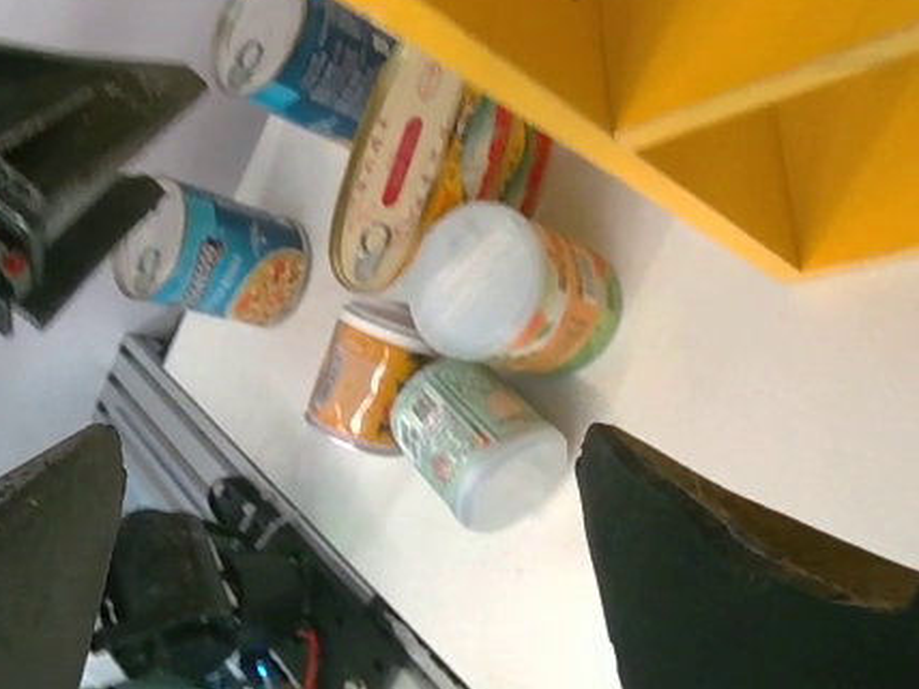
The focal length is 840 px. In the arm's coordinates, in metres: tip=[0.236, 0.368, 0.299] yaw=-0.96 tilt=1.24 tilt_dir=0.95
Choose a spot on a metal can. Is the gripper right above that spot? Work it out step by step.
Metal can: at (378, 350)
Going straight down, the gripper lands at: (817, 487)
Gap right in the image ≈ -0.202 m
Gap up in the image ≈ 0.080 m
Image right, in the arm's axes = (cos(yaw), sin(yaw)) = (cos(-0.96), sin(-0.96)) = (0.574, -0.819)
Image up, in the arm's axes = (-sin(yaw), cos(yaw)) = (0.819, 0.574)
Move = gap right * image right + gap up * image up = -0.202 * (0.574, -0.819) + 0.080 * (0.819, 0.574) = (-0.050, 0.211) m
Target = tip + move = (0.236, 0.368) + (-0.050, 0.211) = (0.186, 0.579) m
Length of the move = sqrt((-0.050)^2 + 0.211^2) = 0.217 m
Lined up (within 0.02 m)? 0.217 >= 0.02, so no
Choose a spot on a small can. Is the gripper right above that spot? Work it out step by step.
Small can: at (207, 254)
Going straight down, the gripper lands at: (817, 487)
Gap right in the image ≈ -0.327 m
Gap up in the image ≈ 0.158 m
Image right, in the arm's axes = (cos(yaw), sin(yaw)) = (cos(-0.96), sin(-0.96)) = (0.574, -0.819)
Image up, in the arm's axes = (-sin(yaw), cos(yaw)) = (0.819, 0.574)
Move = gap right * image right + gap up * image up = -0.327 * (0.574, -0.819) + 0.158 * (0.819, 0.574) = (-0.058, 0.359) m
Target = tip + move = (0.236, 0.368) + (-0.058, 0.359) = (0.178, 0.727) m
Length of the move = sqrt((-0.058)^2 + 0.359^2) = 0.364 m
Lined up (within 0.02 m)? 0.364 >= 0.02, so no
